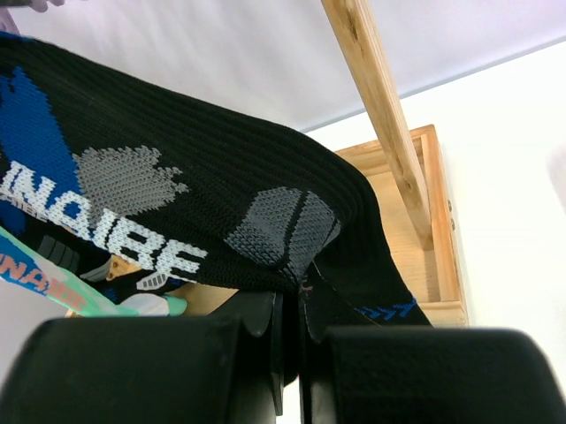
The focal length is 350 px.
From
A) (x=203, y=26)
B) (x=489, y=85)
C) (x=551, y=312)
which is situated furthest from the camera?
(x=203, y=26)

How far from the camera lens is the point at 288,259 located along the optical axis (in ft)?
0.350

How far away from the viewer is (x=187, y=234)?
0.104m

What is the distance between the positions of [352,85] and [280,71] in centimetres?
11.9

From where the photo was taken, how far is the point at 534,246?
0.321 m

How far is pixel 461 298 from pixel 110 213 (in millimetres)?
271

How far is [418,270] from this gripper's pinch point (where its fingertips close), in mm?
252

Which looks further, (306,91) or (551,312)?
(306,91)

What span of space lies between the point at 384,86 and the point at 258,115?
1.407 ft

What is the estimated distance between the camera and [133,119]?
0.111m

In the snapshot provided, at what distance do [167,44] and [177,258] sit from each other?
1.768 ft

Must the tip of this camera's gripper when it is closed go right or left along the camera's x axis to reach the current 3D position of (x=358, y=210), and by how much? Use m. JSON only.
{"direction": "right", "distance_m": 0.027}

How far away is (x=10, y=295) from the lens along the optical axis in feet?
1.871

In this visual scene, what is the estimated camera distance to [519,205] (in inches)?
13.83

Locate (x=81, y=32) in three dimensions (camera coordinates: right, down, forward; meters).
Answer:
(-0.325, -0.285, 0.539)

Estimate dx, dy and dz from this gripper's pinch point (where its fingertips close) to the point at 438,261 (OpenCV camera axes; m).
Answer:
(0.132, 0.025, 0.155)

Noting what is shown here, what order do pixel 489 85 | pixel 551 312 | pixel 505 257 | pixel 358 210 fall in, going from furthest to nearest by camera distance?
pixel 489 85 > pixel 505 257 > pixel 551 312 > pixel 358 210

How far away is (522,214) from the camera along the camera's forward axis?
1.129ft

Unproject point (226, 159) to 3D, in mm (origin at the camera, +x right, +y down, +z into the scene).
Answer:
(-20, -17, 113)

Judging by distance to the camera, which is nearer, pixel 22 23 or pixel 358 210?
pixel 358 210

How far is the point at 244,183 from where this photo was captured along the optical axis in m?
0.111

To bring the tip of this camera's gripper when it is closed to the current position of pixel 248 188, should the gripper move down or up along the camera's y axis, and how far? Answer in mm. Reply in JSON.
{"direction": "up", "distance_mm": 27}

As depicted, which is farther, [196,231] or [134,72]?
[134,72]

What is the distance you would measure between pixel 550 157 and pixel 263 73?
0.411m

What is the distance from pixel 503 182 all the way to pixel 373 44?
0.257 m

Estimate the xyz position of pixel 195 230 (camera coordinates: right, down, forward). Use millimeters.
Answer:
(-28, 6, 104)

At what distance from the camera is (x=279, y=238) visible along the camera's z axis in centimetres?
10.7
